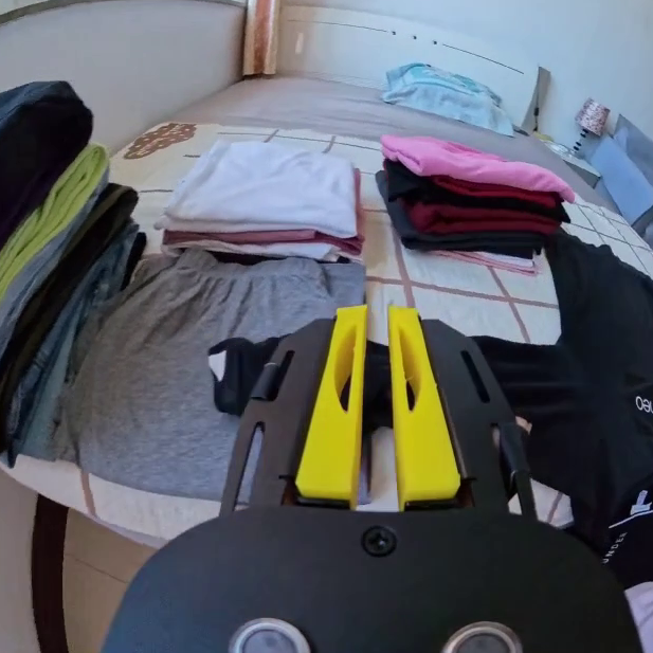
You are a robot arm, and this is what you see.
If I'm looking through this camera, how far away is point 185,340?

35.7 cm.

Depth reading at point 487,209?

44.2 cm.

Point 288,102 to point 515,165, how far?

126.4 cm.

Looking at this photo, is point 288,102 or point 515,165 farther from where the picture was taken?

Point 288,102.

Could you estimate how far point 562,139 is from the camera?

169.0 cm.

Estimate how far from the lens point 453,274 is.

50.9 cm.

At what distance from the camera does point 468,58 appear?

144.0 cm.

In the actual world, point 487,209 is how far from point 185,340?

51.5 cm.

